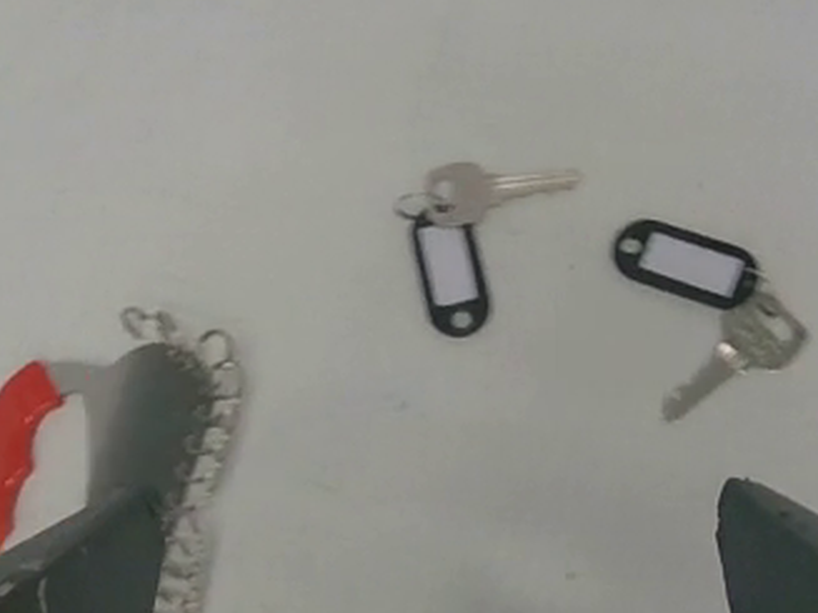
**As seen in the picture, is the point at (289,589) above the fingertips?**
No.

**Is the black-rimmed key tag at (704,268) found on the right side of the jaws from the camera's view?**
Yes

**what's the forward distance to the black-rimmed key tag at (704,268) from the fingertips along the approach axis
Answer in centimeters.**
Looks like 15.0 cm.

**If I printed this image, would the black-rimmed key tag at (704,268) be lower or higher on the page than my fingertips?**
The black-rimmed key tag at (704,268) is higher in the image.

